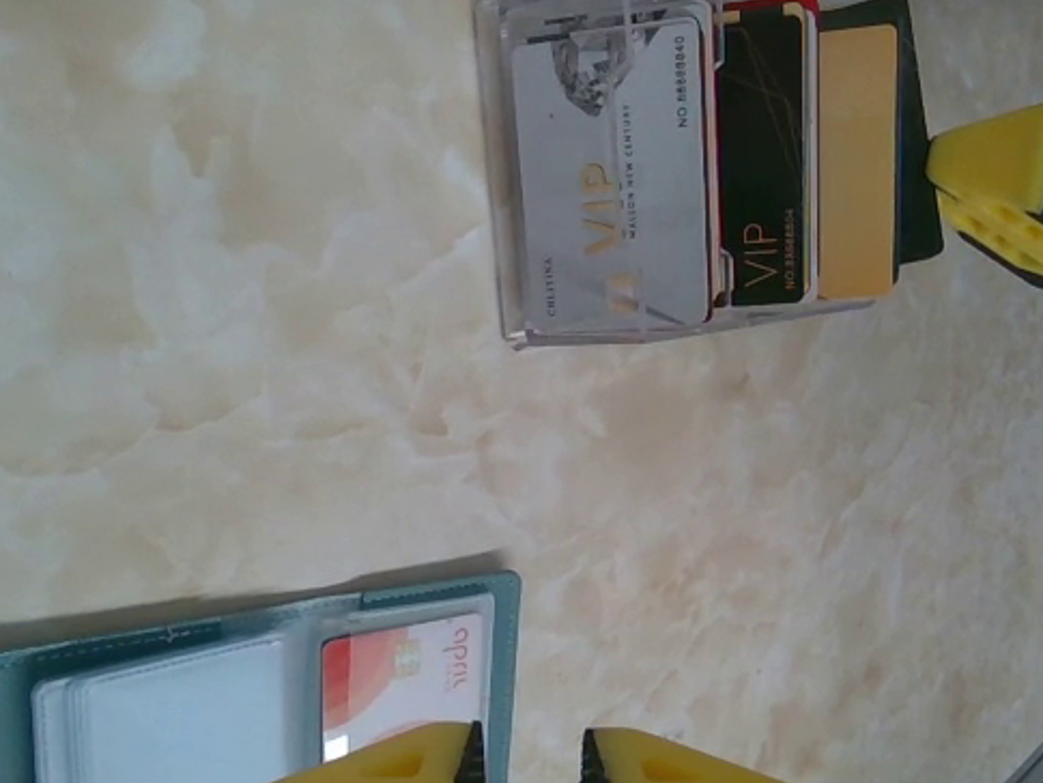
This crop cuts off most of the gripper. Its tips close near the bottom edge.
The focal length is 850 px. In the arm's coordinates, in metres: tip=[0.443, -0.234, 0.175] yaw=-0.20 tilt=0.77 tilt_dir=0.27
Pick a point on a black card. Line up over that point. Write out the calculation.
Black card: at (764, 39)
Going straight down, the gripper lands at: (124, 527)
Offset right in the image ~ 0.170 m
Offset up in the image ~ 0.138 m
Image right, in the arm's axes = (cos(yaw), sin(yaw)) = (cos(-0.20), sin(-0.20)) = (0.980, -0.199)
Image up, in the arm's axes = (-sin(yaw), cos(yaw)) = (0.199, 0.980)
Move = offset right * image right + offset up * image up = 0.170 * (0.980, -0.199) + 0.138 * (0.199, 0.980) = (0.194, 0.101) m
Target = tip + move = (0.443, -0.234) + (0.194, 0.101) = (0.637, -0.133) m
Length of the move = sqrt(0.194**2 + 0.101**2) = 0.219 m
Lined up before moving (within 0.02 m)? 0.219 >= 0.02, so no
